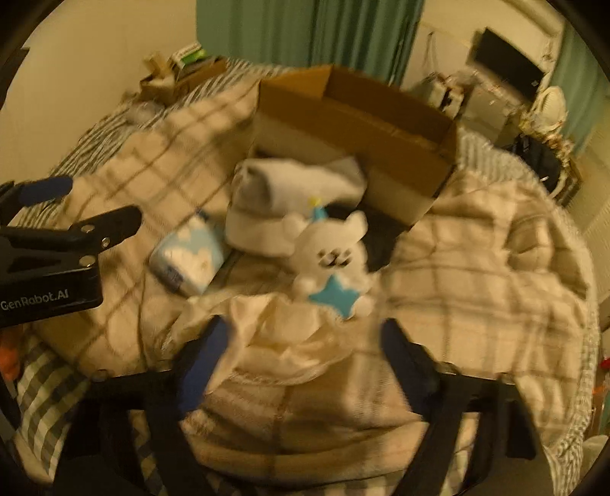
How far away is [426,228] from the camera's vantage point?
25.5 centimetres

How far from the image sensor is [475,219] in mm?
249

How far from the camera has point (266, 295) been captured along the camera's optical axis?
0.12 m

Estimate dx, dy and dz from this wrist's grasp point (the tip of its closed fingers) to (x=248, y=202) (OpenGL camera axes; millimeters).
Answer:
(-44, 77, -44)

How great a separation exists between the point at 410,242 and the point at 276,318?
189 mm

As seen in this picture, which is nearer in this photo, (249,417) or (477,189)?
(249,417)

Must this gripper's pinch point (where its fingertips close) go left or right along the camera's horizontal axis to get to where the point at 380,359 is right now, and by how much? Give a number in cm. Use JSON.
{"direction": "right", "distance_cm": 4.3}

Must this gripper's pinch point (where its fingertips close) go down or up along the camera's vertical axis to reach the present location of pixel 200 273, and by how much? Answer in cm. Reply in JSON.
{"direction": "up", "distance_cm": 2.2}

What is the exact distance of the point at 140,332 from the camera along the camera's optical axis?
14.3 centimetres

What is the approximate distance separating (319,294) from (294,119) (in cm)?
17.7

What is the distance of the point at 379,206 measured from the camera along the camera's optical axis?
0.24 meters

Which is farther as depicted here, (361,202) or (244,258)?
(361,202)

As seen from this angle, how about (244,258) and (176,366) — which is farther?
(244,258)

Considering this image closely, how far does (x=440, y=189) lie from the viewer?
0.19 meters

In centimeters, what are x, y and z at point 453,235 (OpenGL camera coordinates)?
(18.0, 2.4, -24.5)

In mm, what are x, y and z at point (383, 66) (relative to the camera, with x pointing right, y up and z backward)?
(743, 1790, -1587)

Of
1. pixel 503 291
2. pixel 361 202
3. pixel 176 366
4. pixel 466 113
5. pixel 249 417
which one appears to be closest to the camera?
pixel 176 366

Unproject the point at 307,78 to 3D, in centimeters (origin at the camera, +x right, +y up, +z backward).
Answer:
(0.3, 24.6, -25.8)

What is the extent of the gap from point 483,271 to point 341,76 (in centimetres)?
34.1

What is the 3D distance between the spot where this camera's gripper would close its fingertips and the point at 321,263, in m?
0.03

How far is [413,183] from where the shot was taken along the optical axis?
19.5 centimetres

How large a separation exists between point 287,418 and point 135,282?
159 millimetres

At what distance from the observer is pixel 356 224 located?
148mm

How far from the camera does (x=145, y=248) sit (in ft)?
0.63

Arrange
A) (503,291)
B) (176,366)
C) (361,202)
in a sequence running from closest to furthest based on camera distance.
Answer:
1. (176,366)
2. (503,291)
3. (361,202)

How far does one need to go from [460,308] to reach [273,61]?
69.88 inches

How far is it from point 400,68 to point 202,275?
2.42m
